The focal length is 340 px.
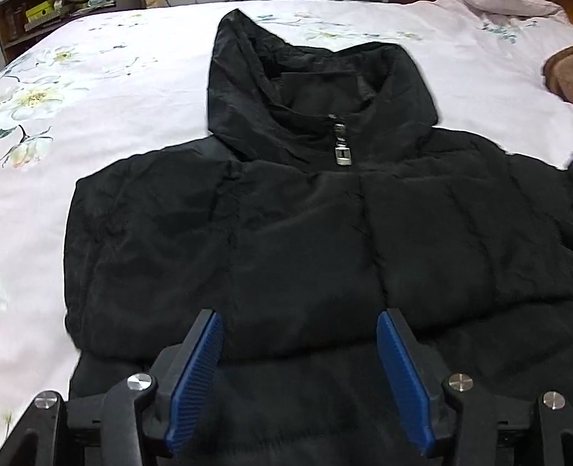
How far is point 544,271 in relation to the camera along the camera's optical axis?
0.228 m

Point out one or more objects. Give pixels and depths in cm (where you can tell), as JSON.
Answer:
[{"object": "black hooded jacket", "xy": [330, 236], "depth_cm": 22.5}, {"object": "floral bedsheet", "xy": [1, 180]}]

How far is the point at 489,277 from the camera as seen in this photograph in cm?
21.4

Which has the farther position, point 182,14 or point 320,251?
point 182,14

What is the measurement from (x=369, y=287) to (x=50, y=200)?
0.314 meters

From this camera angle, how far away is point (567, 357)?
0.582 feet

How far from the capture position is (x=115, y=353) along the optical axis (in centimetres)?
17.4

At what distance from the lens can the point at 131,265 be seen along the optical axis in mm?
198

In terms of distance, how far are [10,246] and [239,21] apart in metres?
0.383

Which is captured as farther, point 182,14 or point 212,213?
point 182,14

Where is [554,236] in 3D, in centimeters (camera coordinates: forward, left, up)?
(25.2, -26.0, -0.5)

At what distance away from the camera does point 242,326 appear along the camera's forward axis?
18.5 cm

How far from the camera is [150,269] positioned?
0.663 feet

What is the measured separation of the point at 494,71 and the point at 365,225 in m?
0.650

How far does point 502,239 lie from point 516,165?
168 mm

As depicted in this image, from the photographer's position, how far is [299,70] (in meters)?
0.414

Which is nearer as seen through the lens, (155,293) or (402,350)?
(402,350)

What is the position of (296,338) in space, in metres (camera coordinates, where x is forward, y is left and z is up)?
(0.182, -0.005, -0.059)
